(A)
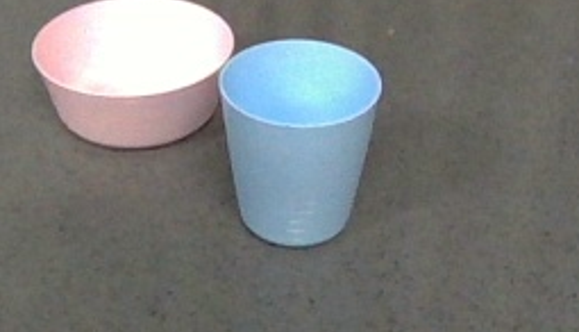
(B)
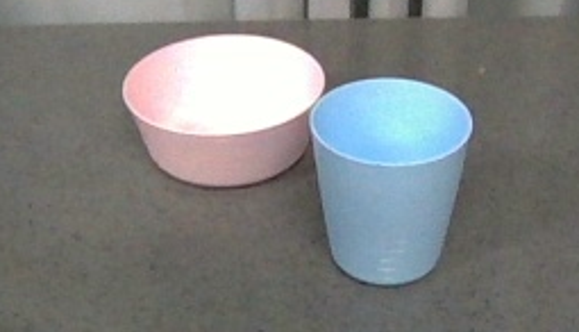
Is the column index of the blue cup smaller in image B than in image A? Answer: no
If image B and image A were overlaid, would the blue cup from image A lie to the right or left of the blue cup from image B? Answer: left
